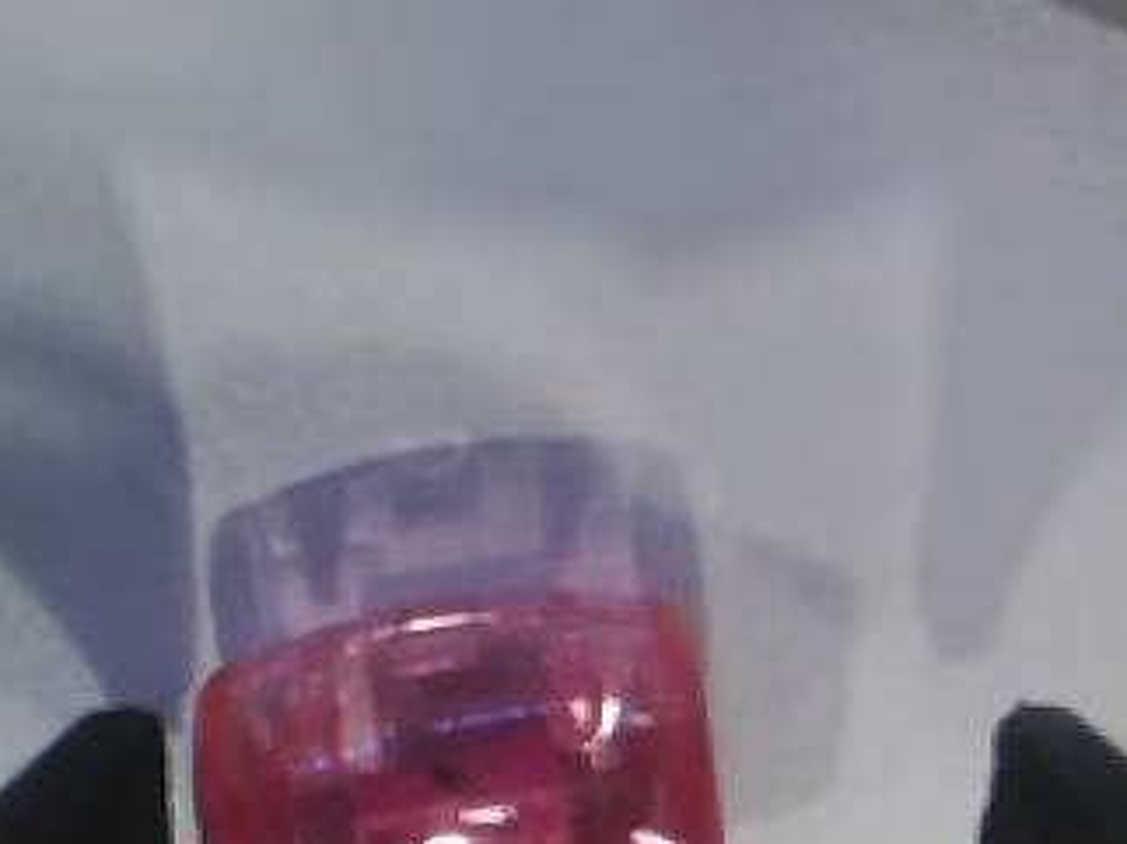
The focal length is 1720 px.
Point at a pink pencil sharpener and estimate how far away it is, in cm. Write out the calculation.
Location: (456, 772)
Edge pixels: (200, 825), (711, 768)
Span in the image = sqrt((711 - 200)^2 + (825 - 768)^2) = 514 px
True span ≈ 3.6 cm
Depth = focal length * true span / span in the image = 1720 * 3.6 / 514 = 12.0 cm
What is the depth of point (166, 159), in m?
0.115
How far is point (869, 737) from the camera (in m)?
0.138
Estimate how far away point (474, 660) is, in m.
0.120
